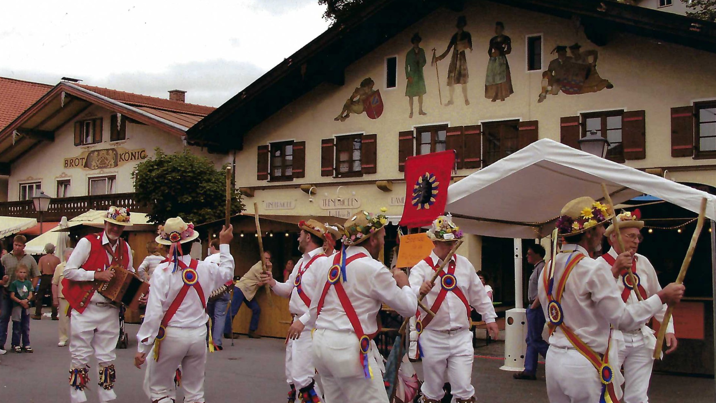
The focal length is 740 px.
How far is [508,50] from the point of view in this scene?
19.8 metres

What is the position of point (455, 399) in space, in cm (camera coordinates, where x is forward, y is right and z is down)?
(692, 91, 185)

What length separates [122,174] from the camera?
28.9m

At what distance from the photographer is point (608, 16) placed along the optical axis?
17.6 meters

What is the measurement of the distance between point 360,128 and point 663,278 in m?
10.5

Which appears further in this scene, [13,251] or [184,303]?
[13,251]

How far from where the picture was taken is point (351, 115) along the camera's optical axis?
74.3 ft

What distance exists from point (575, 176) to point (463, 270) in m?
1.95

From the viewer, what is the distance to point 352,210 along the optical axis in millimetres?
22094

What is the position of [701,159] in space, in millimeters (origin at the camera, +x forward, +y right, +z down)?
(16990, 7897, -954)

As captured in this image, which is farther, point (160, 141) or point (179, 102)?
point (179, 102)

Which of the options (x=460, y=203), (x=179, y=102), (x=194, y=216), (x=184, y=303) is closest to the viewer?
(x=184, y=303)

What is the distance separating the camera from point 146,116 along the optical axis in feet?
87.3

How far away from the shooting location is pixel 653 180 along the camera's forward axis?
7.01 m

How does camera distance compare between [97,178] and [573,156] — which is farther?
[97,178]

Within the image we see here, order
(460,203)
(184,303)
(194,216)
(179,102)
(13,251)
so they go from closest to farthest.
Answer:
(184,303) < (460,203) < (13,251) < (194,216) < (179,102)

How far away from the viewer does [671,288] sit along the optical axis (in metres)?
4.76

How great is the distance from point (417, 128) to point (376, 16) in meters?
3.41

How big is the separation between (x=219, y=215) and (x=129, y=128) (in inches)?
390

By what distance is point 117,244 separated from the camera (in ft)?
26.9

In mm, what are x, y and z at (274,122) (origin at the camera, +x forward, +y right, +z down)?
(24230, -2734, -2573)

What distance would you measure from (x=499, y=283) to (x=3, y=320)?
1395 centimetres

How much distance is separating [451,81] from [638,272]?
14148 mm
